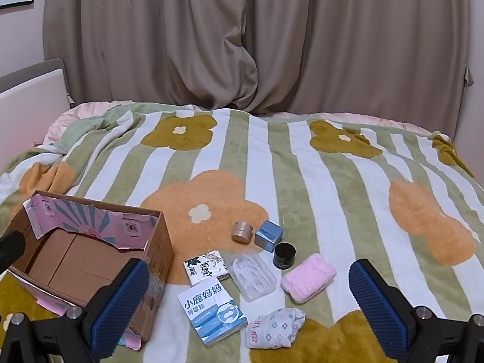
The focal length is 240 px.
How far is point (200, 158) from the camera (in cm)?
62.5
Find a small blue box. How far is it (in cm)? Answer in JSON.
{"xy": [267, 236], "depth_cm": 40.2}
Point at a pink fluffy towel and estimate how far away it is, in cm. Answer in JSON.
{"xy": [310, 276], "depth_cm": 33.3}
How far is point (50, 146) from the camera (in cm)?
52.2
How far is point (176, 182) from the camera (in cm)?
54.9
